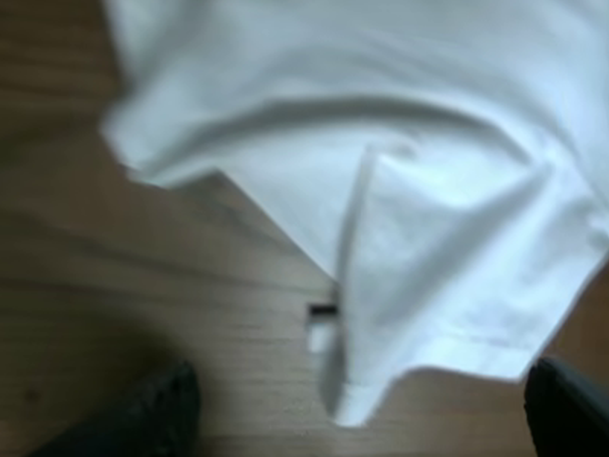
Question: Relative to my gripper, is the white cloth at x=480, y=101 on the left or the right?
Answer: Right.

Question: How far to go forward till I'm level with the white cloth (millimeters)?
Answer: 131 millimeters.

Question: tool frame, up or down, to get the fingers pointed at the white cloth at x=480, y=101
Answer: Up.

